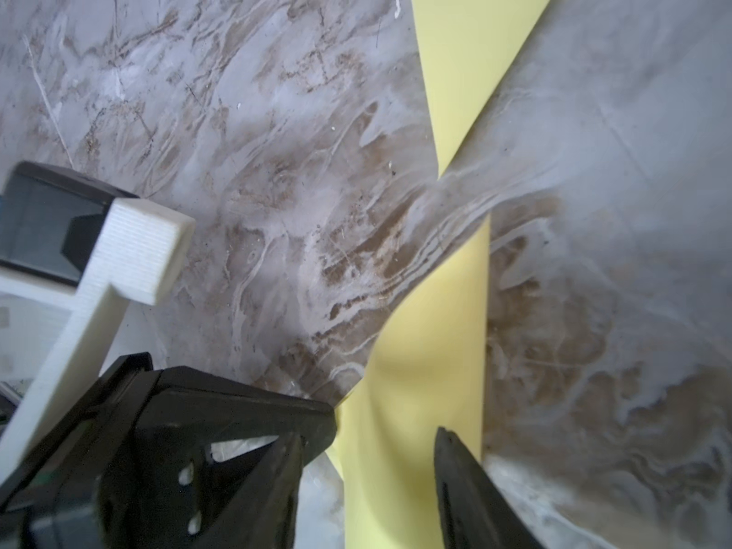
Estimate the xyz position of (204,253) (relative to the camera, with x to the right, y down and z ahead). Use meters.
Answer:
(-0.109, -0.013, 0.209)

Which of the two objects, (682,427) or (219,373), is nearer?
(682,427)

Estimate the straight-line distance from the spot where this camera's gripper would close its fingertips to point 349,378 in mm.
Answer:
63

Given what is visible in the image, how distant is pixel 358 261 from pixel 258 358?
8.6 cm

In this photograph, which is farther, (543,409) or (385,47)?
(385,47)

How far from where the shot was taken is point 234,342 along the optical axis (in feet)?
0.640

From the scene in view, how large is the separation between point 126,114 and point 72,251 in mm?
231

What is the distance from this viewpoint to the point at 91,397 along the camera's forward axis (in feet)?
0.390

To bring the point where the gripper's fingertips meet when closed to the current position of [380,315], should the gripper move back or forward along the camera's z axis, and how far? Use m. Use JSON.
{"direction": "forward", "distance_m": 0.056}

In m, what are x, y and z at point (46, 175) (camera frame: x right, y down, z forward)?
(-0.090, -0.026, 0.088)

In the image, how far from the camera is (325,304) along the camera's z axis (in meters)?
0.166

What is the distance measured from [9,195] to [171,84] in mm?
187

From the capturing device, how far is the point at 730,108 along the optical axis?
0.099 meters

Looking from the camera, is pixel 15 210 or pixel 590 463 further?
pixel 590 463

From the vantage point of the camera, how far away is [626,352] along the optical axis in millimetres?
109

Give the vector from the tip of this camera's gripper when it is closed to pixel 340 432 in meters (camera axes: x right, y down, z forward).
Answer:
(-0.015, 0.024, 0.059)

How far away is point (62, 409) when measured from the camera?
0.339ft

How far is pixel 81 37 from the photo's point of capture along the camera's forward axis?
11.50 inches

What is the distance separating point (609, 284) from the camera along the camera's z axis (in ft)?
0.366

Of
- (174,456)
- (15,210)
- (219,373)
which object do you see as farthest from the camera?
(219,373)

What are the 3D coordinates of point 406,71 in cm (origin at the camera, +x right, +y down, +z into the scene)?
(2.0, -9.2, 14.8)

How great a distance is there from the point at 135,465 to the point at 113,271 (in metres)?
0.064

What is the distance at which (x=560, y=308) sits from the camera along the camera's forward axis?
118mm

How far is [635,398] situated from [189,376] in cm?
17.5

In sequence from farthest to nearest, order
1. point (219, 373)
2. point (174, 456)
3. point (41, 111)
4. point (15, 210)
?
point (41, 111) → point (219, 373) → point (174, 456) → point (15, 210)

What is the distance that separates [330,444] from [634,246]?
15.0 cm

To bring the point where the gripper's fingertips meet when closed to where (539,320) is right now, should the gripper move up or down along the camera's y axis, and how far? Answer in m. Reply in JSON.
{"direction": "up", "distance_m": 0.033}
